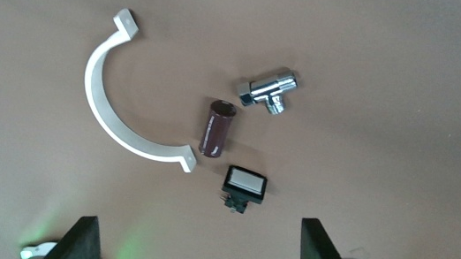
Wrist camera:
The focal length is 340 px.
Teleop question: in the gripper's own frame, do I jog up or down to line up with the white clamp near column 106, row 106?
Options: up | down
up
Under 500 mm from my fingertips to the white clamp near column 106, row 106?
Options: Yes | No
Yes
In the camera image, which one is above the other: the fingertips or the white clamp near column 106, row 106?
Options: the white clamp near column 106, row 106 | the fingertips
the white clamp near column 106, row 106
